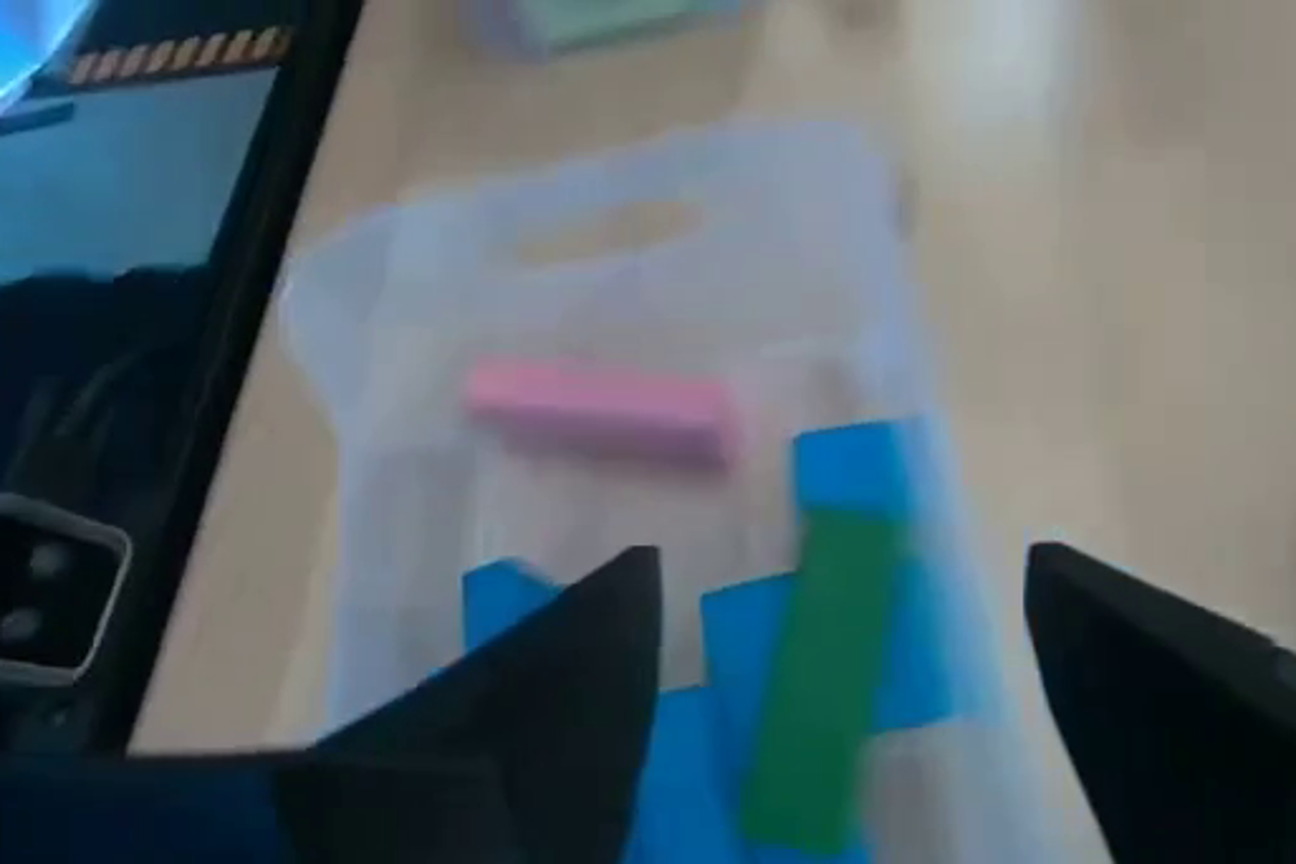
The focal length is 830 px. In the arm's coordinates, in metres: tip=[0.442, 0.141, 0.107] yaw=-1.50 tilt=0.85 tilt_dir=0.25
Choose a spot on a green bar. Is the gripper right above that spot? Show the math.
Green bar: pixel (824, 668)
Spot straight below the gripper: (885, 708)
Error right in the picture ~ -0.011 m
Error up in the picture ~ 0.008 m
Picture right, in the arm's axes = (cos(yaw), sin(yaw)) = (cos(-1.50), sin(-1.50)) = (0.071, -0.997)
Picture up, in the arm's axes = (-sin(yaw), cos(yaw)) = (0.997, 0.071)
Move = error right * picture right + error up * picture up = -0.011 * (0.071, -0.997) + 0.008 * (0.997, 0.071) = (0.007, 0.012) m
New position = tip + move = (0.442, 0.141) + (0.007, 0.012) = (0.449, 0.153) m
Length of the move = sqrt(0.007**2 + 0.012**2) = 0.014 m
Lined up (within 0.02 m)? 0.014 < 0.02, so yes
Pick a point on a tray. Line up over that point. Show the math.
Tray: pixel (385, 253)
Spot straight below the gripper: (885, 708)
Error right in the picture ~ -0.169 m
Error up in the picture ~ 0.167 m
Picture right, in the arm's axes = (cos(yaw), sin(yaw)) = (cos(-1.50), sin(-1.50)) = (0.071, -0.997)
Picture up, in the arm's axes = (-sin(yaw), cos(yaw)) = (0.997, 0.071)
Move = error right * picture right + error up * picture up = -0.169 * (0.071, -0.997) + 0.167 * (0.997, 0.071) = (0.154, 0.180) m
New position = tip + move = (0.442, 0.141) + (0.154, 0.180) = (0.596, 0.321) m
Length of the move = sqrt(0.154**2 + 0.180**2) = 0.237 m
Lined up to begin with (within 0.02 m)? 0.237 >= 0.02, so no
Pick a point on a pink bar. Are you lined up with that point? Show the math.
Pink bar: pixel (597, 410)
Spot straight below the gripper: (885, 708)
Error right in the picture ~ -0.070 m
Error up in the picture ~ 0.078 m
Picture right, in the arm's axes = (cos(yaw), sin(yaw)) = (cos(-1.50), sin(-1.50)) = (0.071, -0.997)
Picture up, in the arm's axes = (-sin(yaw), cos(yaw)) = (0.997, 0.071)
Move = error right * picture right + error up * picture up = -0.070 * (0.071, -0.997) + 0.078 * (0.997, 0.071) = (0.073, 0.075) m
New position = tip + move = (0.442, 0.141) + (0.073, 0.075) = (0.515, 0.216) m
Length of the move = sqrt(0.073**2 + 0.075**2) = 0.105 m
Lined up (within 0.02 m)? 0.105 >= 0.02, so no
